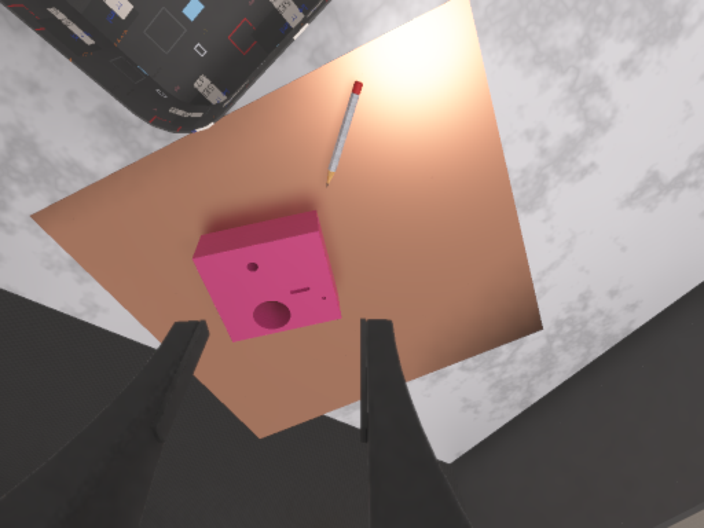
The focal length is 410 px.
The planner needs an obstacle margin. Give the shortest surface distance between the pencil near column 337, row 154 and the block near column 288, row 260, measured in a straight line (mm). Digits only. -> 29
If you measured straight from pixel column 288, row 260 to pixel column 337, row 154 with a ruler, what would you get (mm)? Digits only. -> 113
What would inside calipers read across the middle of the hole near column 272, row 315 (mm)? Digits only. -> 40
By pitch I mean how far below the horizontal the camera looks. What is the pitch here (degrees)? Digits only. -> 56
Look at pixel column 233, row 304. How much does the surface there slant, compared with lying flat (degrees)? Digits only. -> 0
